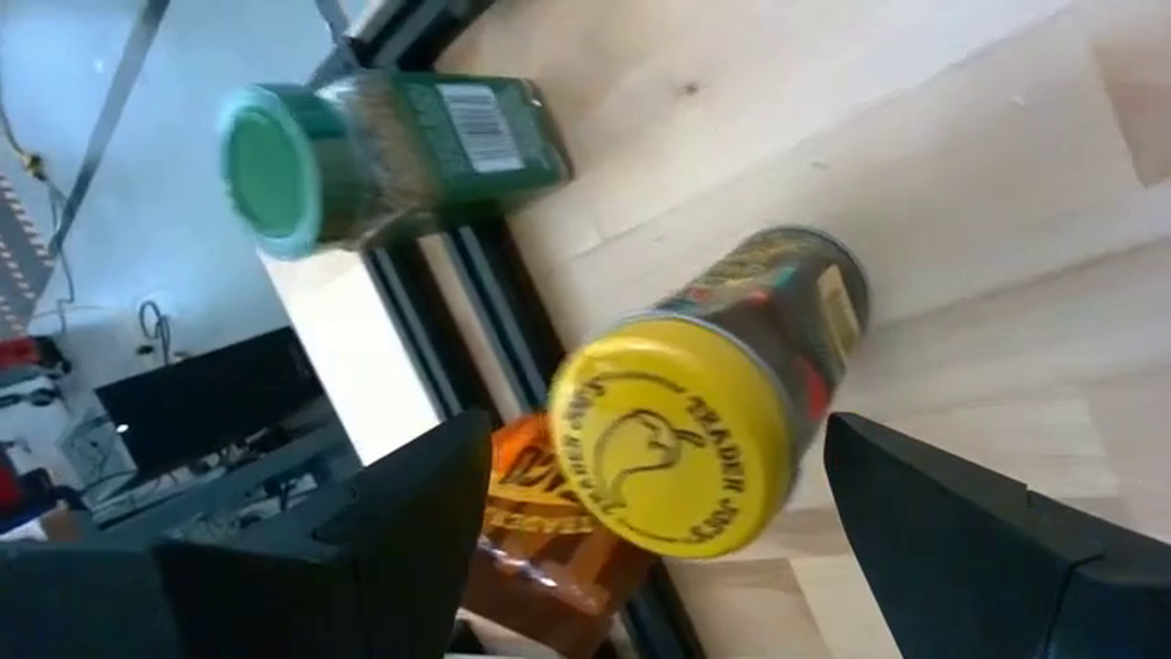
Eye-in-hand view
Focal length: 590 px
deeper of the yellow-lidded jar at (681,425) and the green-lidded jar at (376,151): The green-lidded jar.
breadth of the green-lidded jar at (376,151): 1.8 in.
